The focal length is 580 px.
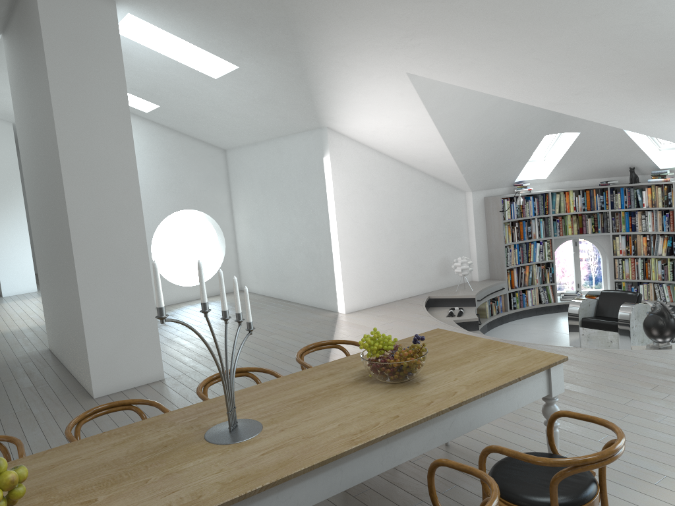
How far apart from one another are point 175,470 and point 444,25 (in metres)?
3.86

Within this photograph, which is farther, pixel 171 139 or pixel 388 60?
pixel 171 139

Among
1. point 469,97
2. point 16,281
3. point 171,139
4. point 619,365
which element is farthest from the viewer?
point 16,281

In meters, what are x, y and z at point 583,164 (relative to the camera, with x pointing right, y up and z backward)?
(3.98, 1.15, -9.44)

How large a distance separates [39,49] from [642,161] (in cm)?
839

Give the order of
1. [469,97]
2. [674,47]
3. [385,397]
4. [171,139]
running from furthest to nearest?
[171,139] > [469,97] > [674,47] > [385,397]

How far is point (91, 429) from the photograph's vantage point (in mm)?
4923

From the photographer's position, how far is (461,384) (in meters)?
2.97

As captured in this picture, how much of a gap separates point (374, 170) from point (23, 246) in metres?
9.11

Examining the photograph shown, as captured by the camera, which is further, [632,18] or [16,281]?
[16,281]

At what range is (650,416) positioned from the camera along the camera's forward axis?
4163 mm

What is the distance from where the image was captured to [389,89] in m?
6.25

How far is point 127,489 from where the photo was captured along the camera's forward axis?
7.31ft

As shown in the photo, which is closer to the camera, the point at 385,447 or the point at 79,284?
the point at 385,447

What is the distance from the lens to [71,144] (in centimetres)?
553

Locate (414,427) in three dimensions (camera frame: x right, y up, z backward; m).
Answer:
(0.35, -0.87, -2.64)

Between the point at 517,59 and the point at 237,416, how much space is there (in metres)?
3.78

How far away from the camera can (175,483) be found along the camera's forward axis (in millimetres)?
2243

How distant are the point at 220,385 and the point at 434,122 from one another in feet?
12.4

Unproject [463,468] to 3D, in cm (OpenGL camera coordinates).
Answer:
(50, -93, -234)

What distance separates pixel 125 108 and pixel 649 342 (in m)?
6.97

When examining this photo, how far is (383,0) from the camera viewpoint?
4580mm

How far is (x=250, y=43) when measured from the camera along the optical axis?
19.5ft
